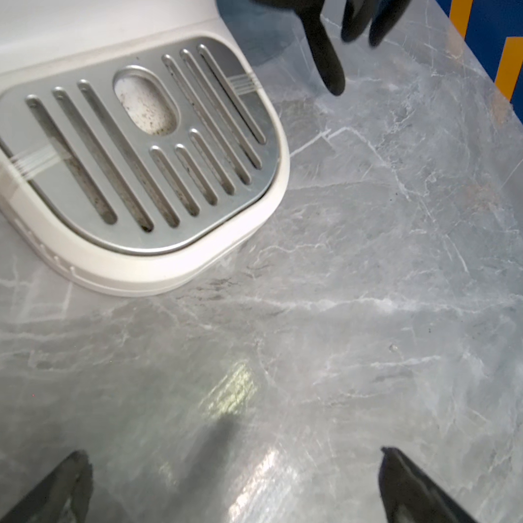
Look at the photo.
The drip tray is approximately 10 cm in width.
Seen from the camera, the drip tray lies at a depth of 12 cm.
